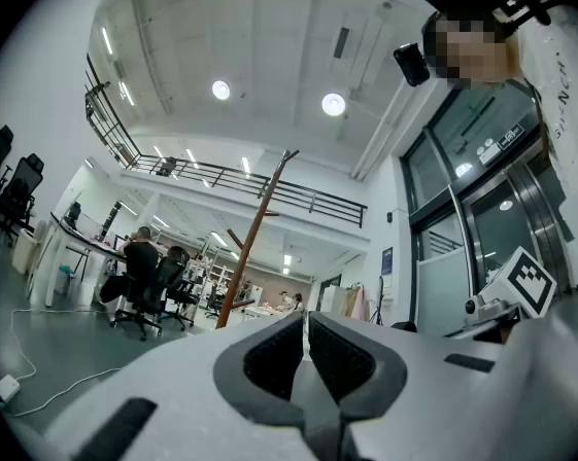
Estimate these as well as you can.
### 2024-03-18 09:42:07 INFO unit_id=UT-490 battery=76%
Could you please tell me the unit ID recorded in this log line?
The unit ID recorded in the log line is UT-490.

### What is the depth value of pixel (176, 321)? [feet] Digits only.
7.2

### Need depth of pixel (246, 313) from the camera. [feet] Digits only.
14.4

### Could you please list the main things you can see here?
I can see dark gripper jaws, a brown wooden stand, office chairs, seated people, desks, ceiling lights, an upper-level railing, glass doors and a black-and-white square marker.

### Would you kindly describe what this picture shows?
It is a low, wide-angle view across a pale surface, with dark gripper jaws in front and a high-ceilinged office with a railed upper level behind.

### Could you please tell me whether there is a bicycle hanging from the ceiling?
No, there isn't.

